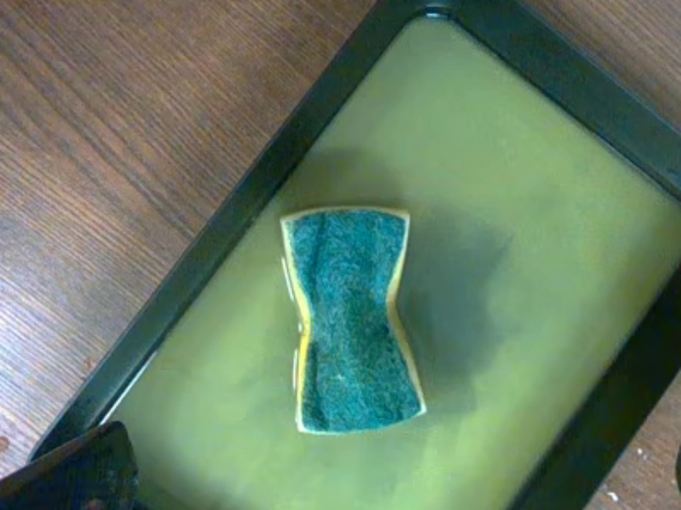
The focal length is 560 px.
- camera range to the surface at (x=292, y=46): 10.2 inches.
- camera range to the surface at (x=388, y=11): 9.2 inches.
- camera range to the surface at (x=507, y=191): 9.9 inches.
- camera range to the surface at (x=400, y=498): 9.9 inches.
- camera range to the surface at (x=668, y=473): 10.0 inches.
